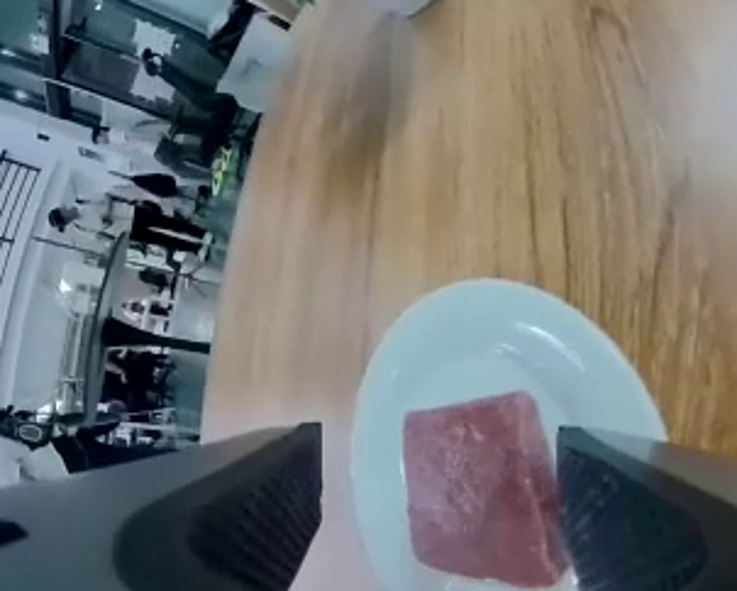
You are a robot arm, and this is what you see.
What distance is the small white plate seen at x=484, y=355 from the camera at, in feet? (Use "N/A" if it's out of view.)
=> 0.5
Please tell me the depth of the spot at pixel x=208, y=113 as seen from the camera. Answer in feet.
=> 9.9
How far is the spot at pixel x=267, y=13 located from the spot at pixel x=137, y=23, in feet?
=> 5.8
